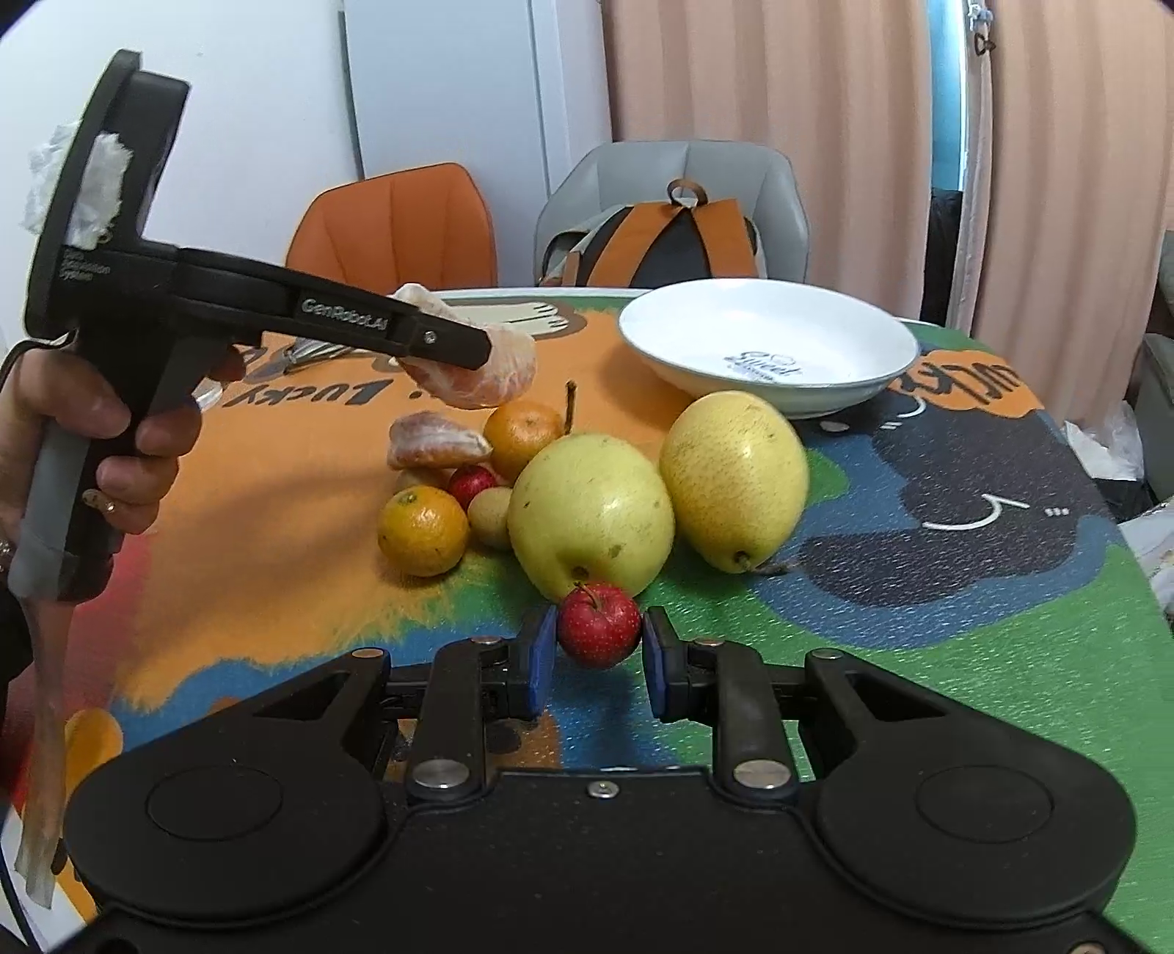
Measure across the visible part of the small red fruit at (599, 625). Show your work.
True size ≈ 2.1 cm
Endpoints: (599, 583), (599, 668)
Size in pixels = 668 − 583 = 85 px
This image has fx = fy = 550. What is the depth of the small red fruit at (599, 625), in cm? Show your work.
Distance = focal length × true size ÷ size in pixels = 550 × 2.1 ÷ 85 = 13.6 cm
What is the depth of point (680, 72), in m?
1.175
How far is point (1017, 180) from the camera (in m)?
1.009
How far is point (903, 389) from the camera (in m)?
0.342
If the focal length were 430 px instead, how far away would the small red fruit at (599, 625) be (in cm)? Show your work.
Distance = focal length × true size ÷ size in pixels = 430 × 2.1 ÷ 85 = 10.6 cm
